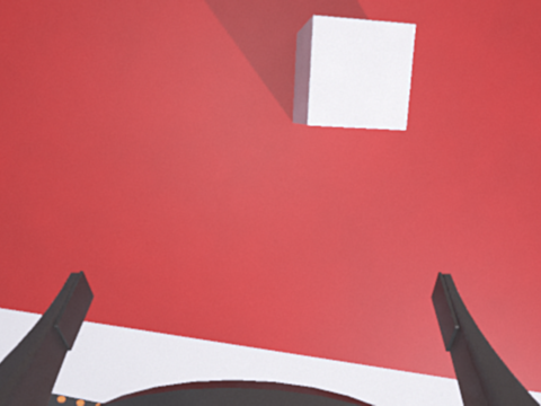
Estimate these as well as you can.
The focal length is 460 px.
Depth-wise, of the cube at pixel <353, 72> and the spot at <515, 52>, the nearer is the cube at pixel <353, 72>.
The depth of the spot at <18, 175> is 26 centimetres.
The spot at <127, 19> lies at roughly 25 centimetres from the camera.
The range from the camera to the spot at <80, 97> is 26 centimetres.
